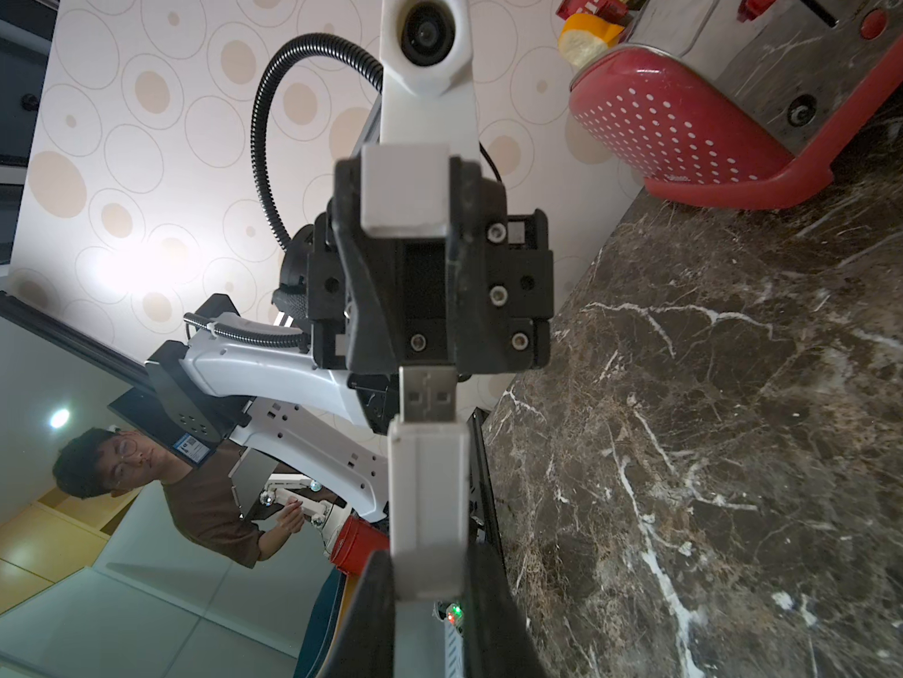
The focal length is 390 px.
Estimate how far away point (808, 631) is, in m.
0.196
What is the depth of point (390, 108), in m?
0.162
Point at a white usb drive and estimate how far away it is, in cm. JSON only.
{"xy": [425, 481], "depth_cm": 8.8}
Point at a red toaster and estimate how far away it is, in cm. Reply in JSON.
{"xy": [689, 139], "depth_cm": 33.2}
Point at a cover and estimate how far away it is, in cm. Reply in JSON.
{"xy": [403, 192], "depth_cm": 7.8}
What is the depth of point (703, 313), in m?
0.365
